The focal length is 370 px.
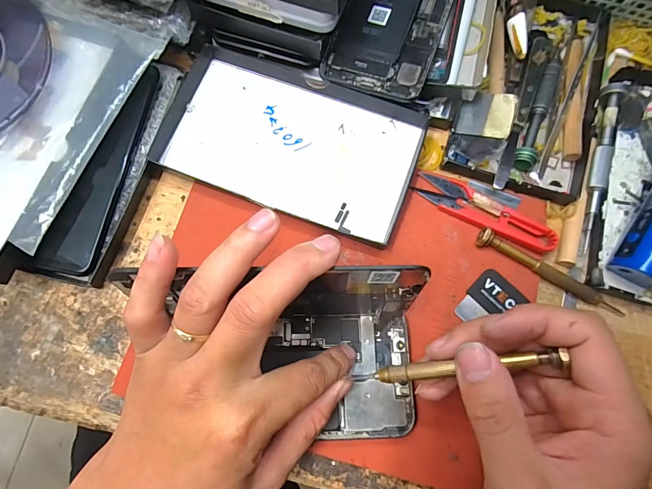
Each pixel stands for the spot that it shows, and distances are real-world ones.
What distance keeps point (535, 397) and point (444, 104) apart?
0.210m

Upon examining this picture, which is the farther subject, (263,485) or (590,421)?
(263,485)

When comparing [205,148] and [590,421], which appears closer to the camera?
[590,421]

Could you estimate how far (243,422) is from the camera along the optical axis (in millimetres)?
156

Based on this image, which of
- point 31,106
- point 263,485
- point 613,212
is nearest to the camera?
point 263,485

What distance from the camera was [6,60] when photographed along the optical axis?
0.784 ft

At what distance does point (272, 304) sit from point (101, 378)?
6.32 inches

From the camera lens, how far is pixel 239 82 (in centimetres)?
28.1

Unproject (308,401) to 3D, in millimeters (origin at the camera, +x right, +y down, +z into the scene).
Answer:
(-9, 78, 183)

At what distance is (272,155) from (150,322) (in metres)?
0.151

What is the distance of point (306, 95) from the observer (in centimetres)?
28.2

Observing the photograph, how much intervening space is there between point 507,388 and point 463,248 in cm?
11.3

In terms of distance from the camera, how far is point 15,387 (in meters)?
0.235

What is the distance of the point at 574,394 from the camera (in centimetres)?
16.4

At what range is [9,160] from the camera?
0.245 meters

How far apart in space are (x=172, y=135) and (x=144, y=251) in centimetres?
8.7

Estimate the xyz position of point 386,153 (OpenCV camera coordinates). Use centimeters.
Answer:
(4.5, -6.7, 27.2)

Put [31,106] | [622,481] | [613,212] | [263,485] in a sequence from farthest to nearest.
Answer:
[613,212] → [31,106] → [263,485] → [622,481]

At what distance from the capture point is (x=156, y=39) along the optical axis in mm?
256

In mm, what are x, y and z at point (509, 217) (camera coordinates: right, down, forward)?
(129, -19, 258)

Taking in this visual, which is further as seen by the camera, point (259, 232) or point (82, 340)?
point (82, 340)

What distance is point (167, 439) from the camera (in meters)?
0.163

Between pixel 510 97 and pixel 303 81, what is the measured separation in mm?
154
